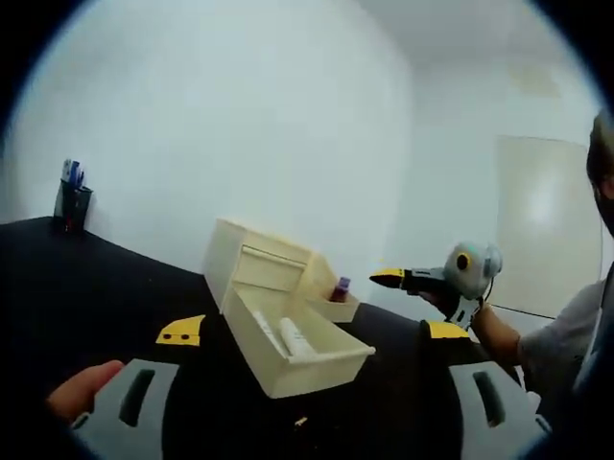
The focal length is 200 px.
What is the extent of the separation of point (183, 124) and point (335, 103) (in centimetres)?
51.7

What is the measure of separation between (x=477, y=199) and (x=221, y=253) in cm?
91.9

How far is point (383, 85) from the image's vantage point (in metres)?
0.803

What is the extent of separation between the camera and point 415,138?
93.8 cm

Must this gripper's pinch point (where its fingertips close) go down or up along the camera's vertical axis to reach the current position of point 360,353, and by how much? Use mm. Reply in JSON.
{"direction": "down", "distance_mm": 87}

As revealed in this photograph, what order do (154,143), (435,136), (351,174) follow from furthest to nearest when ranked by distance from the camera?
(435,136) → (351,174) → (154,143)

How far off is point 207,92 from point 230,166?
0.219 m

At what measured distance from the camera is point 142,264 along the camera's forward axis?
0.301 m

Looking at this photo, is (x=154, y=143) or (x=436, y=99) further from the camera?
(x=436, y=99)

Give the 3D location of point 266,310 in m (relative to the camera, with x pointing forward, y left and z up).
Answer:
(0.336, 0.079, -0.142)

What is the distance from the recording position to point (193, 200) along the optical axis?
418 millimetres

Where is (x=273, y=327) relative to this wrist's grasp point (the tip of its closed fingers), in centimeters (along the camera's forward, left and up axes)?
(15.6, 5.3, -9.7)

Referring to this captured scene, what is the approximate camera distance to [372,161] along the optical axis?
2.601 feet

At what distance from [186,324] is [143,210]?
41.7cm

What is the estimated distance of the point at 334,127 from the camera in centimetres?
64.4

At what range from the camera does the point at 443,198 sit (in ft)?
2.483

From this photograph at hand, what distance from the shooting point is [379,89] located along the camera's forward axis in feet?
2.575

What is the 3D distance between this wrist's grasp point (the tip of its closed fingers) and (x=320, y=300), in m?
0.384

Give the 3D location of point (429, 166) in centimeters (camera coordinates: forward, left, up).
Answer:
(84.6, -58.5, 31.6)

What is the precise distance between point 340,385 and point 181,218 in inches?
17.86

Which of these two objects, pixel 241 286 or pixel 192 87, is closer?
pixel 241 286

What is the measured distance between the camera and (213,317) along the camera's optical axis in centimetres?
26.2

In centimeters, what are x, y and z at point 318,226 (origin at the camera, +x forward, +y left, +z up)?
(65.7, -2.3, 1.1)

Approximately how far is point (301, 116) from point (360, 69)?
47.4 centimetres

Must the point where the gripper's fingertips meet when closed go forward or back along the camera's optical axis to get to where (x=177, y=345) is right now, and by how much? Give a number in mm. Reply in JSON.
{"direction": "back", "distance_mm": 60}

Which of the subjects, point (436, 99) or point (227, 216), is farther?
point (436, 99)

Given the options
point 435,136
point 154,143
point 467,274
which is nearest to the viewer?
point 467,274
